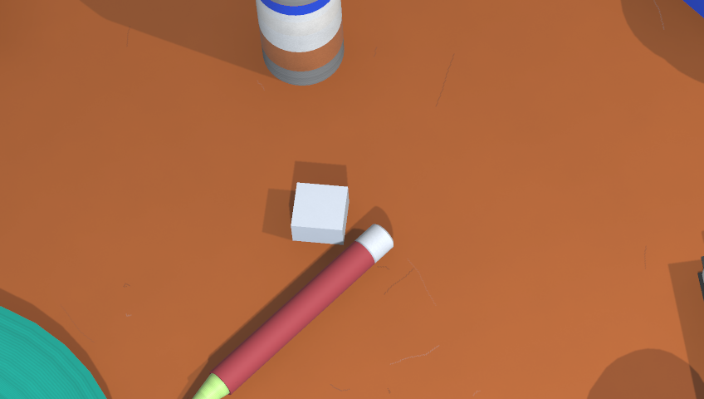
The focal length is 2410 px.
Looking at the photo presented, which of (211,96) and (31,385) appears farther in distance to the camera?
(211,96)

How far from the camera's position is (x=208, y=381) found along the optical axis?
3.978 ft

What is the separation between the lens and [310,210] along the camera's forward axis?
49.27 inches

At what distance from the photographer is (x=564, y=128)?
4.227 ft

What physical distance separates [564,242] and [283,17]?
187 millimetres

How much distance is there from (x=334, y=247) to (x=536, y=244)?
0.347 feet

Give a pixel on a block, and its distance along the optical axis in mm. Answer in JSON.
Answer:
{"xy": [320, 214], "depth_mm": 1250}

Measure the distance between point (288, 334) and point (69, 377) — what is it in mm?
113

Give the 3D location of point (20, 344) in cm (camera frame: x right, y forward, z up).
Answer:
(-16.9, 122.5, -7.4)

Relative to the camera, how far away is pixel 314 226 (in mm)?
1247

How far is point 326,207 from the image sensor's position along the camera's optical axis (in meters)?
1.252

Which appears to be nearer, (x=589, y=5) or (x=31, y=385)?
(x=31, y=385)

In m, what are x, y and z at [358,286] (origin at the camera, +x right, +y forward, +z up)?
(0.003, 1.249, -0.045)

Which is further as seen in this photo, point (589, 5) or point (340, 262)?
point (589, 5)

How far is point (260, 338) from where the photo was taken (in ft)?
4.001

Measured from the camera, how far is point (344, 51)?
131.6 centimetres

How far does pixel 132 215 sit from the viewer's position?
1.273 m
